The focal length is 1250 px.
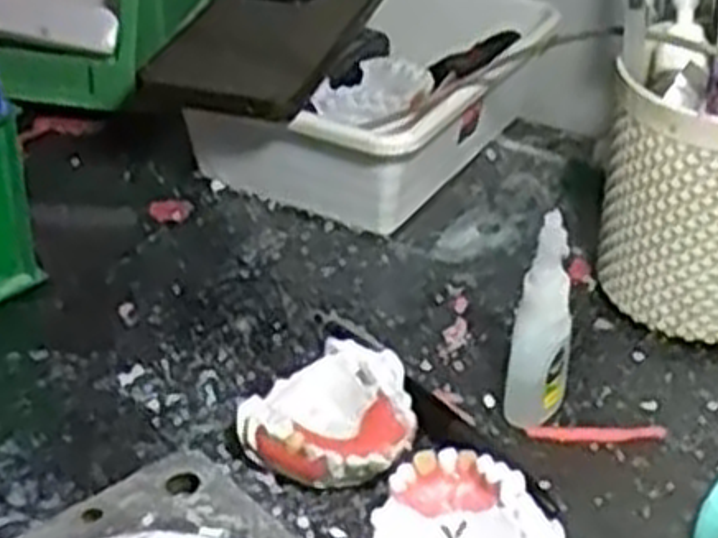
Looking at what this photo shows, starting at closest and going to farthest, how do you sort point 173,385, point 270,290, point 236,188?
point 173,385 < point 270,290 < point 236,188

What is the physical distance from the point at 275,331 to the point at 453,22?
0.739ft

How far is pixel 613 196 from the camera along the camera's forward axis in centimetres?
52.5

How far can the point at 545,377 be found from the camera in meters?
0.467

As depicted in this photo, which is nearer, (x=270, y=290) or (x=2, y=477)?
(x=2, y=477)

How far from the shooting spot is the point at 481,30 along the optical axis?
66.5cm

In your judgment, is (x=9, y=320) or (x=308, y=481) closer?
(x=308, y=481)

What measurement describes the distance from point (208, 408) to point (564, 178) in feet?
0.788

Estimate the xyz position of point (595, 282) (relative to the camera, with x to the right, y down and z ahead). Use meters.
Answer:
(0.106, 0.006, 0.561)

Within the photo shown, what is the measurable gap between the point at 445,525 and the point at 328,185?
216 millimetres

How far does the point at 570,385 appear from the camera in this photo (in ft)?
1.637

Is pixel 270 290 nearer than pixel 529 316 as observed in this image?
No

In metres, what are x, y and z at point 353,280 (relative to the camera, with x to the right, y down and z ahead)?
(-0.003, 0.005, 0.561)

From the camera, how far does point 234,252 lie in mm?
573

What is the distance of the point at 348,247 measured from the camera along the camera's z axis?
1.912 feet

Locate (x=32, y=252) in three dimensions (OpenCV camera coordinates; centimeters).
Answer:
(-14.1, -0.7, 54.3)

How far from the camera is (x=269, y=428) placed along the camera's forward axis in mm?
450

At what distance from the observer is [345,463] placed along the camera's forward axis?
17.29 inches

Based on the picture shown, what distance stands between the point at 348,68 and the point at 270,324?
0.658ft

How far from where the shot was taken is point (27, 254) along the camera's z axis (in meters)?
0.540

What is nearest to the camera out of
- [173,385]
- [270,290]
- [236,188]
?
[173,385]

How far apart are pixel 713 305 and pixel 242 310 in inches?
7.80

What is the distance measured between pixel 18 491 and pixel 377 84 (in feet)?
1.034
